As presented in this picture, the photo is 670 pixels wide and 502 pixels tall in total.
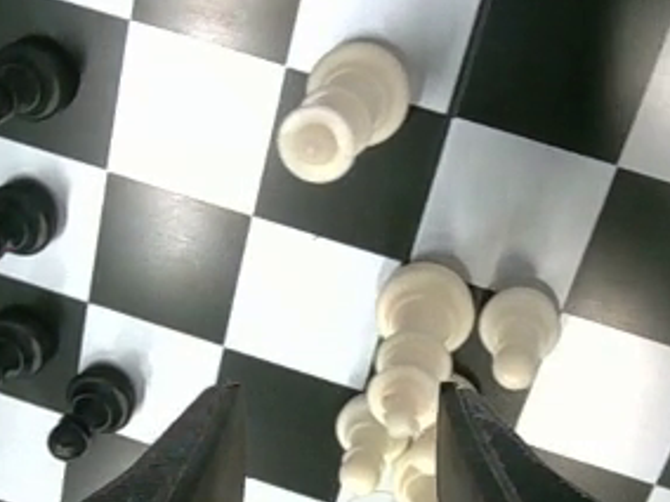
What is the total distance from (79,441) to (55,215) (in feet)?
0.158

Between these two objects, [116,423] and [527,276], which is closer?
[527,276]

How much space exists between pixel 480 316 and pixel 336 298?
3.0cm

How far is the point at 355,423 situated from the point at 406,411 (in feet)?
0.149

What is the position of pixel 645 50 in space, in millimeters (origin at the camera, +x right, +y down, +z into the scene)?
(55, -35, 179)

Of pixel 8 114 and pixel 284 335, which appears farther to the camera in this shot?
pixel 284 335

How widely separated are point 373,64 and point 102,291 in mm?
80

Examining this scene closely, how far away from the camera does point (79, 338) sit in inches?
8.95

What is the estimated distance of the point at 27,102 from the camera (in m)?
0.198

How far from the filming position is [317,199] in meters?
0.203

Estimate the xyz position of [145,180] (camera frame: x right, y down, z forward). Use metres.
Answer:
(-0.039, -0.014, 0.209)

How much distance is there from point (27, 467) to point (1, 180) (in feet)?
0.242

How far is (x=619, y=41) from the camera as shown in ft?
0.589

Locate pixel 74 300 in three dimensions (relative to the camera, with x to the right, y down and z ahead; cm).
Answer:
(-5.7, 1.1, 22.4)

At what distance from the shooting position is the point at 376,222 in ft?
0.662

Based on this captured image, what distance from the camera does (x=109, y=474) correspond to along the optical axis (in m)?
0.241

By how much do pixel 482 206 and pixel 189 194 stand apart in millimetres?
59

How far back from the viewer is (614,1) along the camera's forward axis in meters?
0.178

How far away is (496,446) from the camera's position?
114 millimetres

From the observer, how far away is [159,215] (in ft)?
0.693

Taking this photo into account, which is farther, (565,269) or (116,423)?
(116,423)
